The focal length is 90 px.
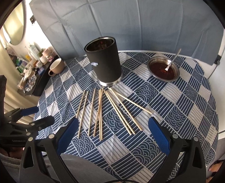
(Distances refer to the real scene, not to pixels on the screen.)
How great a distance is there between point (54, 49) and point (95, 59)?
0.49 metres

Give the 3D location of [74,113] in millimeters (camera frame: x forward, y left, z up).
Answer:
(314, 149, -79)

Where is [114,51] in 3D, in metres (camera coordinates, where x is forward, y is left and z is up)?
(0.243, -0.007, 0.128)

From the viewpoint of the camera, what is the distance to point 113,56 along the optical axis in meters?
0.25

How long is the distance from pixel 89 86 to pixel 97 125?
0.562 ft

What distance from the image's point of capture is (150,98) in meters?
0.28

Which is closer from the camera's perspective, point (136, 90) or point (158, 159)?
point (158, 159)

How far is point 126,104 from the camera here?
11.44 inches

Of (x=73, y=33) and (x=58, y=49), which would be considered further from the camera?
(x=58, y=49)

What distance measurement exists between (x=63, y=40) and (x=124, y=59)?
398 mm

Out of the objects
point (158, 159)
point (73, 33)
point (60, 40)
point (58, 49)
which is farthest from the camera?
point (58, 49)

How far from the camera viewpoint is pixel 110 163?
19.9cm

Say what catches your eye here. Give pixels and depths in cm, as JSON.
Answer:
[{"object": "grey-blue padded panel", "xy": [126, 25], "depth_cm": 30.0}, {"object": "spoon", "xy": [172, 60], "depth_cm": 29.3}]

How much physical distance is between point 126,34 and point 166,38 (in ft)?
0.67

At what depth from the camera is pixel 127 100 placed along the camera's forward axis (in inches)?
11.60

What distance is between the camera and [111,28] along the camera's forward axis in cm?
32.7

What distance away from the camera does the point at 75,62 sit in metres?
0.50

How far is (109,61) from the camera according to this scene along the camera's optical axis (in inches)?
10.07
